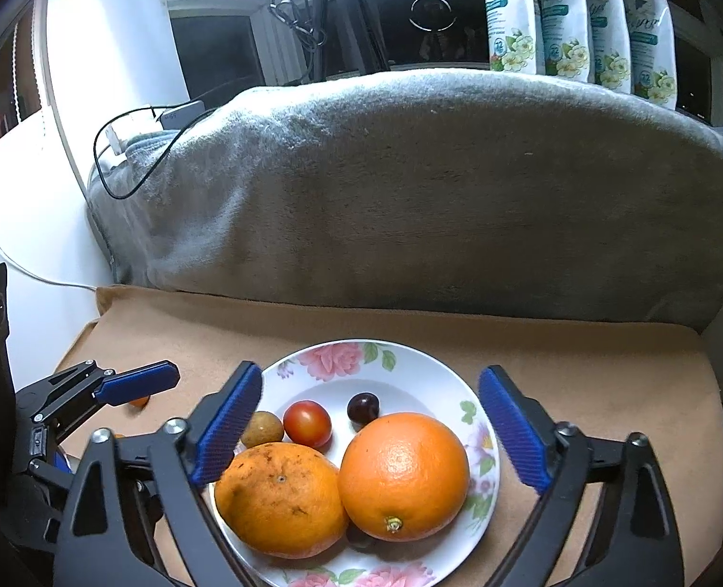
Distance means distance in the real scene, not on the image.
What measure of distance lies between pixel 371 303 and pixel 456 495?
15.8cm

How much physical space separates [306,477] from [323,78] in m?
0.350

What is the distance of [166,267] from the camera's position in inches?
10.67

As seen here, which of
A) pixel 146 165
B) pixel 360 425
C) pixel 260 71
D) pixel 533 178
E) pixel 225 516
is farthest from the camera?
pixel 260 71

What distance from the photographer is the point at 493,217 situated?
15.9 centimetres

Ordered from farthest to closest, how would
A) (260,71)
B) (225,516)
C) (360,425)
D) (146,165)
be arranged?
(260,71)
(146,165)
(360,425)
(225,516)

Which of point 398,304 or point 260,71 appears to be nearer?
point 398,304

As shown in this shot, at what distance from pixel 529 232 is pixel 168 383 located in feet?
0.796

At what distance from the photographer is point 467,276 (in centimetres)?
19.4

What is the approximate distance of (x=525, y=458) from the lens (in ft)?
0.221

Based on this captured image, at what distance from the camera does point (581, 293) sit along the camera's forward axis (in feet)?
0.567

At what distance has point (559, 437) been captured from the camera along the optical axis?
0.206 ft

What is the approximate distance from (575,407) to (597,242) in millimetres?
114

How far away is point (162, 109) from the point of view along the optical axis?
9.98 inches

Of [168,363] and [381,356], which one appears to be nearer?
[168,363]

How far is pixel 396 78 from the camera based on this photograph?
13.1 cm

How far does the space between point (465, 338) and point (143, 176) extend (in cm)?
33.1

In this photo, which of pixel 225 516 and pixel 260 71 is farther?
pixel 260 71

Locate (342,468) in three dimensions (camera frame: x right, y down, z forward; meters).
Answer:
(-0.009, 0.083, 0.121)

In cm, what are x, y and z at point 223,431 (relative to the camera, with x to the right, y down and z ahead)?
(-4.3, 4.3, 7.6)

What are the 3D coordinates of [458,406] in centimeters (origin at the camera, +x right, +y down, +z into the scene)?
(5.8, 6.8, 16.2)

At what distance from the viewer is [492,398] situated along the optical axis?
9.6 centimetres

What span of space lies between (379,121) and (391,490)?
6.96 inches
